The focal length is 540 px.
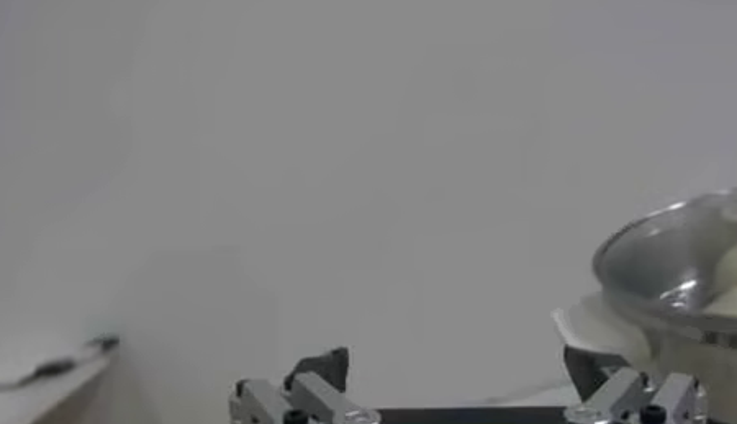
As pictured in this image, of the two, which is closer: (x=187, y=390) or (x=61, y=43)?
(x=61, y=43)

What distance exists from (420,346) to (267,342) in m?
0.180

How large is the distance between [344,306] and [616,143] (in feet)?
1.222

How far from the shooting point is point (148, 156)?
2.031 ft

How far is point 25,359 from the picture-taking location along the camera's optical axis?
0.646 metres

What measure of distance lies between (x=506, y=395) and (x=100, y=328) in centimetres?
48.5

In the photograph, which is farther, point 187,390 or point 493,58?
point 187,390

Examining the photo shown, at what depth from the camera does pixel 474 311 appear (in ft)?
2.097

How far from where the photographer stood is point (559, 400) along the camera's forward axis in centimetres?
60.3

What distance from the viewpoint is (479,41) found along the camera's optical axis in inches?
23.58

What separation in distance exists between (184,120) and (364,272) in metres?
0.259

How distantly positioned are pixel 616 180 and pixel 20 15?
26.42 inches

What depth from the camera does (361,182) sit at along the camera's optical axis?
62.0cm

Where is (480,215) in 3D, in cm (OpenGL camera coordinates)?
(13.2, -0.4, -62.3)

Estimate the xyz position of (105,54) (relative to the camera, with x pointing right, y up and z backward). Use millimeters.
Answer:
(-275, 165, -606)

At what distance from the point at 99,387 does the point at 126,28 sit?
402 mm

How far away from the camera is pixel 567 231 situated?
62.5cm

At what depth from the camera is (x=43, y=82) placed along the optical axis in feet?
2.003

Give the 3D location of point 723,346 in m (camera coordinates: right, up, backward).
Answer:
(0.177, -0.067, -0.249)

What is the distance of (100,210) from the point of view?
0.626 metres
